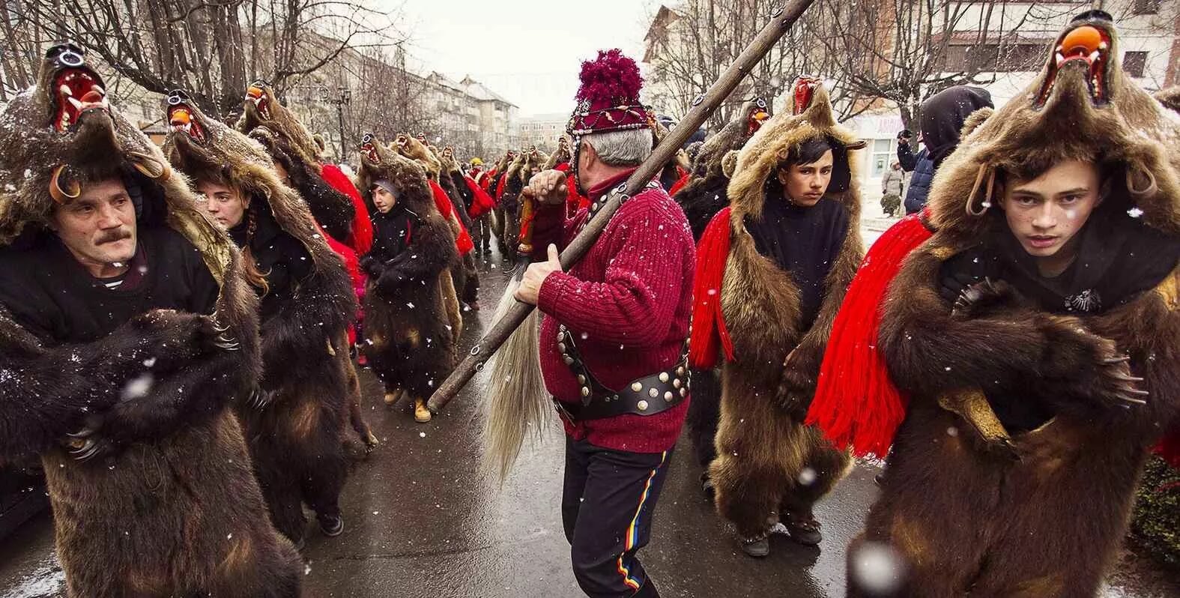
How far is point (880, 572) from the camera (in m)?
1.916
